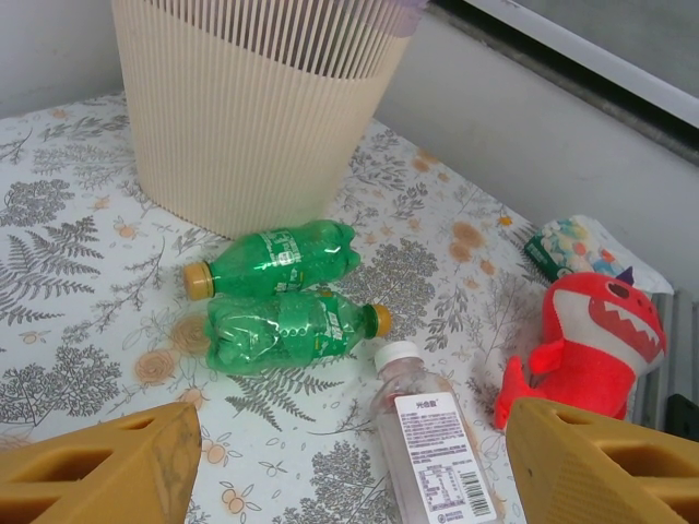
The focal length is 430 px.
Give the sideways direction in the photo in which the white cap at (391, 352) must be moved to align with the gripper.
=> Left.
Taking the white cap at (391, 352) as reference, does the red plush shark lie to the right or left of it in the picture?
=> Right.
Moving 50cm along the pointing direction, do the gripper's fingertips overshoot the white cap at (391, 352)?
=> Yes.
